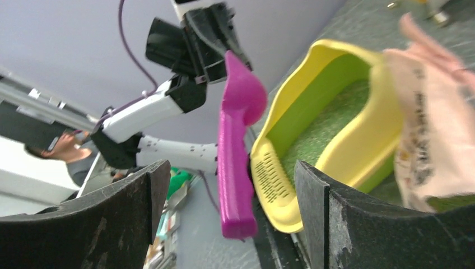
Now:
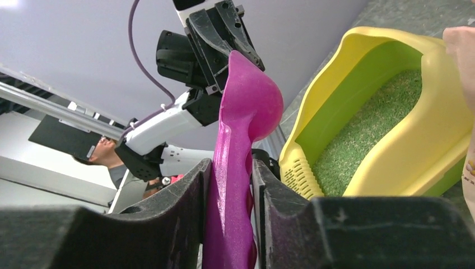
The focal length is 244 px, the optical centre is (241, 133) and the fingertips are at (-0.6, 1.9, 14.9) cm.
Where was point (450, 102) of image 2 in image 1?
[389, 106]
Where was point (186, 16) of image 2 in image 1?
[184, 11]
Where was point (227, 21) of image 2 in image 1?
[221, 21]
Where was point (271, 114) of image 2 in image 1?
[258, 109]
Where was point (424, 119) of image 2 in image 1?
[370, 118]
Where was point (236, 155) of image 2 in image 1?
[235, 141]
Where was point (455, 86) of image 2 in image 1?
[393, 94]
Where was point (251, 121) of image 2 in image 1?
[244, 113]
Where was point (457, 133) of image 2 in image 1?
[393, 131]
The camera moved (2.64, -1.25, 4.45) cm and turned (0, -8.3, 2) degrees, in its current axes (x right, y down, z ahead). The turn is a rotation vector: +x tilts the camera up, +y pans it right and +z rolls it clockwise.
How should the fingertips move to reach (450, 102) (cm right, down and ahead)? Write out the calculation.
Same point in image 1: (389, 106)
Lens distortion: small
Without the rotation = (389, 106) rotated by (0, 8.3, -2) degrees = (441, 97)
Shift in x = 441 − 450 = -9 px, too small to triangulate
Depth ≈ 25.4 cm
Right of the camera ≈ 22.0 cm
Down from the camera ≈ -3.2 cm
From the fingertips = (right, down, depth) − fingertips = (22.0, -3.2, 25.4) − (-0.6, 1.9, 14.9) = (22.6, -5.1, 10.5) cm
Is that point where the fingertips would close? no
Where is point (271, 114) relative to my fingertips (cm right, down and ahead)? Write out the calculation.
Same point in image 1: (258, 109)
Lens distortion: small
Without the rotation = (258, 109) rotated by (0, 8.3, -2) degrees = (293, 107)
Shift in x = 293 − 271 = 22 px
Pixels from centre = 293 − 241 = 52 px
Depth = (focal length × move right − pixels from centre × move ahead) ÷ shift = (244 × 2.64 − 52 × 4.45) ÷ 22 = (644.16 − 231.4) ÷ 22 = 412.76 ÷ 22 = 18.8 cm
Right of the camera = (x − centre x) × depth ÷ focal length = (271 − 241) × 18.8 ÷ 244 = 2.3 cm
Down from the camera = (y − centre y) × depth ÷ focal length = (114 − 133) × 18.8 ÷ 244 = -1.5 cm
From the fingertips = (right, down, depth) − fingertips = (2.3, -1.5, 18.8) − (-0.6, 1.9, 14.9) = (2.9, -3.4, 3.9) cm
Is that point where the fingertips would close? no
